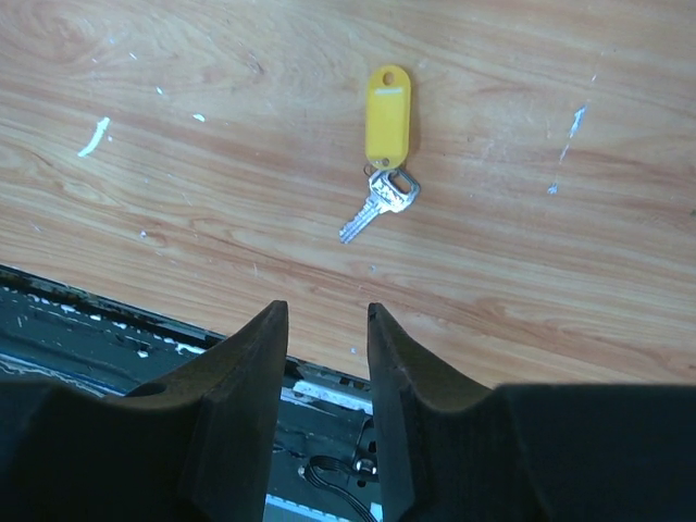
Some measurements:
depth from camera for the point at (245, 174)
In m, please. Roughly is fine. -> approximately 0.24 m
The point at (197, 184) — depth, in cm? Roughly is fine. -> approximately 25 cm
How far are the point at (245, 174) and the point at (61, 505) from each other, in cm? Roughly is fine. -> approximately 22 cm
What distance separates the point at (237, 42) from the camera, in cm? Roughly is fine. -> approximately 21 cm
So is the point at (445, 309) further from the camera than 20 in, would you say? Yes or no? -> no
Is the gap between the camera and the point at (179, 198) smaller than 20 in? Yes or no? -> yes
